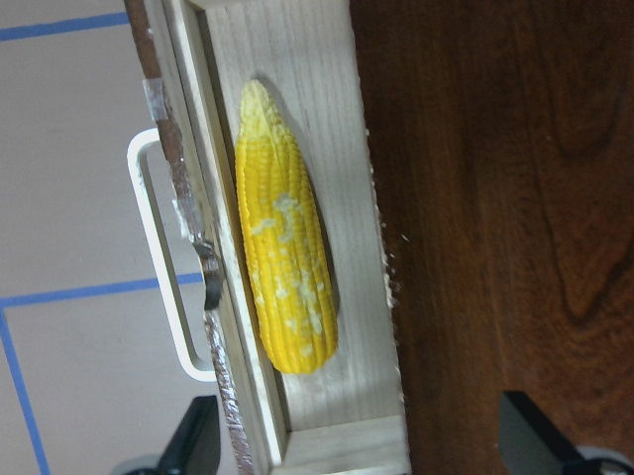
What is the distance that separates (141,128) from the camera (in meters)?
0.456

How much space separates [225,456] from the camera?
51.6cm

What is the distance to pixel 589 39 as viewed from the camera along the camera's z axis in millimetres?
227

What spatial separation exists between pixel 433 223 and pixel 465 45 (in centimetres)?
9.1

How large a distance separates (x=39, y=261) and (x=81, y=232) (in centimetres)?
5.6

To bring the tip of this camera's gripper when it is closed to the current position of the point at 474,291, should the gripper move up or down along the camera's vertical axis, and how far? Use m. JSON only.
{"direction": "up", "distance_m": 0.029}

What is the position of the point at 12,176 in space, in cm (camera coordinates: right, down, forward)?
(-30.9, -6.3, 46.1)

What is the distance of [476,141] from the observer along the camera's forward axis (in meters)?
0.237

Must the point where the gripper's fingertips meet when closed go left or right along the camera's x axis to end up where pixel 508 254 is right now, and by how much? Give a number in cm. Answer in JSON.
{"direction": "right", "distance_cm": 9.0}

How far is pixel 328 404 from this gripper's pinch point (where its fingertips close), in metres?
0.148

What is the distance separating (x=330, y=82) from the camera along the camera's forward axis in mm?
260

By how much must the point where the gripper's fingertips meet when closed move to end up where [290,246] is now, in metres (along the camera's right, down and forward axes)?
(-0.028, -0.053, 0.090)

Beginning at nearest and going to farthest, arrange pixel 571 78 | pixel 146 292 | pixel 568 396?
pixel 571 78 → pixel 568 396 → pixel 146 292

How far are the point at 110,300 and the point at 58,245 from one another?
0.250 feet

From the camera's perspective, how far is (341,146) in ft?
0.873

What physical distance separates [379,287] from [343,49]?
14.0cm

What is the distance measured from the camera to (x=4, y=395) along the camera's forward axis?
0.502 metres

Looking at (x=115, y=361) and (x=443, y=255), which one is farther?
(x=115, y=361)

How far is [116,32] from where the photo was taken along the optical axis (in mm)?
438

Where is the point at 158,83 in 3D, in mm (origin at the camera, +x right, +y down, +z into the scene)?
(-72, -70, 207)

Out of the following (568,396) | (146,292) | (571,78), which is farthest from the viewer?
(146,292)

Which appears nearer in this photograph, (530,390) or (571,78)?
(571,78)

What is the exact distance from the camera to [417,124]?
9.34 inches

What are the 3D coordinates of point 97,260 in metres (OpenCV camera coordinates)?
(-0.231, 0.022, 0.478)

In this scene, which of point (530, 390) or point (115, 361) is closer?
point (530, 390)

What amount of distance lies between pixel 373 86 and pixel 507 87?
67 mm

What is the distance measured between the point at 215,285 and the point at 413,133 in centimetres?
12.9
